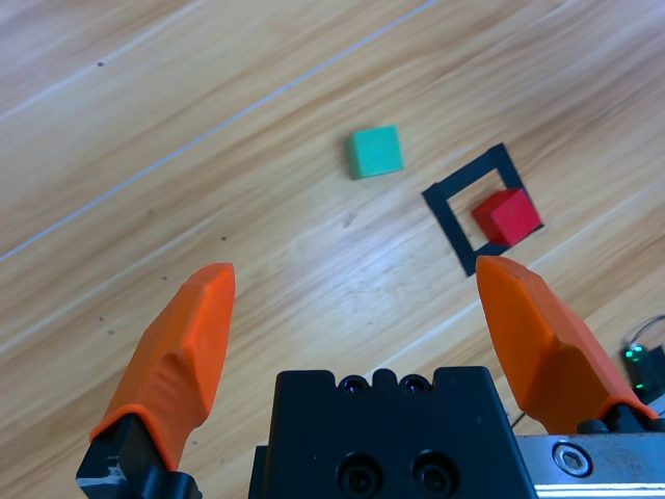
### Can I get the width of the red cube @ 506,215, in cm?
Looks like 5.1 cm.

### Width of the green cube @ 372,150 please. Report lengths in cm.
Maybe 4.7 cm.

### Distance between the green cube @ 372,150 and the red cube @ 506,215 please
Report lengths in cm.
Straight line: 14.3 cm.

